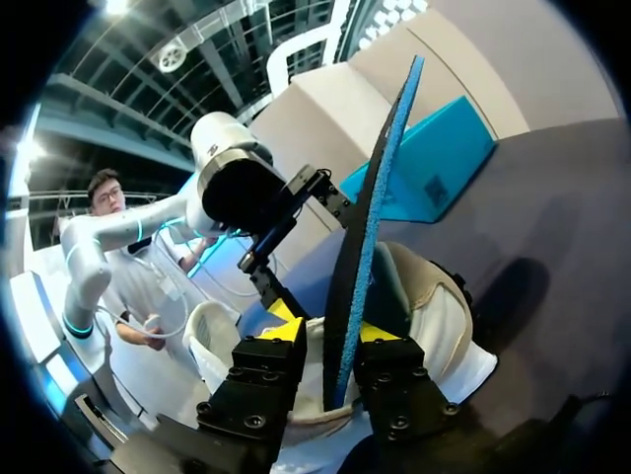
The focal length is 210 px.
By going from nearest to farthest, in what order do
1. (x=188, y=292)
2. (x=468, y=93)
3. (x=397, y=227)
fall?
1. (x=397, y=227)
2. (x=188, y=292)
3. (x=468, y=93)

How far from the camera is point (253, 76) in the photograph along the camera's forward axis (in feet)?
12.558

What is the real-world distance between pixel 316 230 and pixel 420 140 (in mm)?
1700

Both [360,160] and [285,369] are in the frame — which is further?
[360,160]

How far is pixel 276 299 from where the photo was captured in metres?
0.184

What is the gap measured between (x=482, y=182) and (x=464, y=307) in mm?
312

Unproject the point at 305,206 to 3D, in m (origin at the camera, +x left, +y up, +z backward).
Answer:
(0.222, 0.335, -1.905)

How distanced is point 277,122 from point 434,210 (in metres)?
1.746

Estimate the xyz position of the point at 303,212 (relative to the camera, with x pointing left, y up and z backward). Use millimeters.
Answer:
(242, 281, -1919)

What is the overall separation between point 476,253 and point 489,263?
0.028 metres

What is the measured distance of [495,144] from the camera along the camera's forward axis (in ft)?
1.103

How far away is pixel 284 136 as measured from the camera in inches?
64.63

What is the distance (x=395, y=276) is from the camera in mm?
101

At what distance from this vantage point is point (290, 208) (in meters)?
0.200

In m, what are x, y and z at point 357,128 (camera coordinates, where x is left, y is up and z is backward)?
(-0.235, 0.948, -1.535)

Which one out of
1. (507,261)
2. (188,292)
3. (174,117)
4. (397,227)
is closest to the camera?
(507,261)

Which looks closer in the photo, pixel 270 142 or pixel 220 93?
pixel 270 142

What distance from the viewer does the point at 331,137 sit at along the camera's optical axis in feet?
5.094

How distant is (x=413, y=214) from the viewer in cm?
37.1

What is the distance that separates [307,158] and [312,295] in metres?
1.499

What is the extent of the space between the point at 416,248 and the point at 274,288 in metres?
0.228

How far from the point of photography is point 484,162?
32.8 centimetres

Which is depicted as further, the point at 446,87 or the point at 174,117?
the point at 174,117
